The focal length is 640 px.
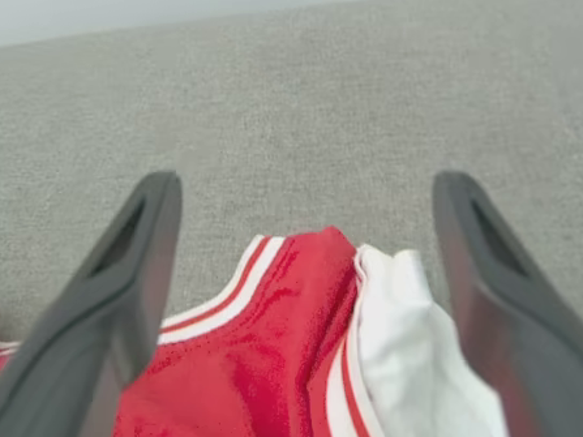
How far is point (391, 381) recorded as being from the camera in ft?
0.668

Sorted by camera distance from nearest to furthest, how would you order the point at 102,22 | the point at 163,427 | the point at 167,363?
the point at 163,427 < the point at 167,363 < the point at 102,22

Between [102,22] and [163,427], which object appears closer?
[163,427]

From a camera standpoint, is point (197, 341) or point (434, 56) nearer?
point (197, 341)

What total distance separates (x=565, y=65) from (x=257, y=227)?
0.658 feet

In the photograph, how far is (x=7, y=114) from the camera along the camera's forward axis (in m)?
0.422

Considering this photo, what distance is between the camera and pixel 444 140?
1.053ft

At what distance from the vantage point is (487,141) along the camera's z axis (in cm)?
31.6

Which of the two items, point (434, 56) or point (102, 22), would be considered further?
point (102, 22)

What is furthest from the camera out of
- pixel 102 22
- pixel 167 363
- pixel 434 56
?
pixel 102 22

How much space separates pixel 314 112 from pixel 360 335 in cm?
17.4

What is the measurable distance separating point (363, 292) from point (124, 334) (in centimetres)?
14.9

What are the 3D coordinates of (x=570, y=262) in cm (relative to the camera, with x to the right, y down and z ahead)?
(11.3, 1.8, 25.9)

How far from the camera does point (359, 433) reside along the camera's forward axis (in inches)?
7.56

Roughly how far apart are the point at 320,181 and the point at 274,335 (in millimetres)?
93

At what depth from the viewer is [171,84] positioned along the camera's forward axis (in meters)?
0.412

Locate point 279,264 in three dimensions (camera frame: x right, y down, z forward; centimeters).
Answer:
(-0.5, 1.8, 25.5)

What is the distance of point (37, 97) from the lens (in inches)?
17.01

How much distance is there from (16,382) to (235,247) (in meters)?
0.223

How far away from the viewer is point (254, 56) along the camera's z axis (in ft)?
1.381

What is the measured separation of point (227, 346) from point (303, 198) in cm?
8.5

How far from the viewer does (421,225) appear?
285 millimetres

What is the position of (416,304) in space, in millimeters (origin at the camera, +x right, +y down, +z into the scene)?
(41, 28, 215)
